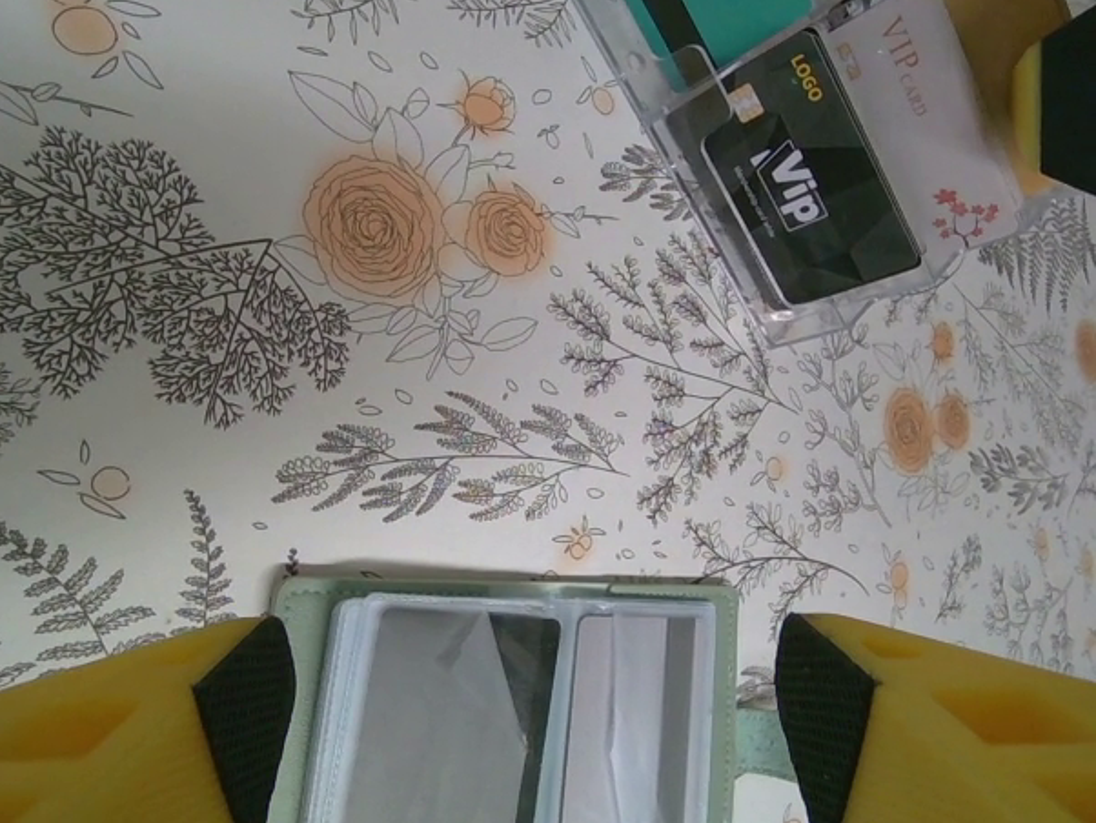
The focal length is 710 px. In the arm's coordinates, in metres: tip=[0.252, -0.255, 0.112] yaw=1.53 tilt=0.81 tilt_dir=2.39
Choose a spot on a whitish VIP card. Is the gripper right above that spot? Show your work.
Whitish VIP card: pixel (900, 60)
Spot straight below the gripper: (310, 575)
Gap right in the picture ≈ 0.158 m
Gap up in the picture ≈ 0.150 m
Picture right, in the arm's axes = (cos(yaw), sin(yaw)) = (cos(1.53), sin(1.53)) = (0.041, 0.999)
Picture up, in the arm's axes = (-sin(yaw), cos(yaw)) = (-0.999, 0.041)
Move = gap right · picture right + gap up · picture up = 0.158 · (0.041, 0.999) + 0.150 · (-0.999, 0.041) = (-0.143, 0.164) m
Target = tip + move = (0.252, -0.255) + (-0.143, 0.164) = (0.109, -0.091) m
Length of the move = √((-0.143)² + 0.164²) = 0.218 m
Lined up (within 0.02 m)? 0.218 ≥ 0.02, so no
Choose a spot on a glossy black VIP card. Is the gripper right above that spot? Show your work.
Glossy black VIP card: pixel (794, 161)
Spot straight below the gripper: (310, 575)
Gap right in the picture ≈ 0.148 m
Gap up in the picture ≈ 0.127 m
Picture right, in the arm's axes = (cos(yaw), sin(yaw)) = (cos(1.53), sin(1.53)) = (0.041, 0.999)
Picture up, in the arm's axes = (-sin(yaw), cos(yaw)) = (-0.999, 0.041)
Move = gap right · picture right + gap up · picture up = 0.148 · (0.041, 0.999) + 0.127 · (-0.999, 0.041) = (-0.121, 0.153) m
Target = tip + move = (0.252, -0.255) + (-0.121, 0.153) = (0.131, -0.102) m
Length of the move = √((-0.121)² + 0.153²) = 0.195 m
Lined up (within 0.02 m)? 0.195 ≥ 0.02, so no
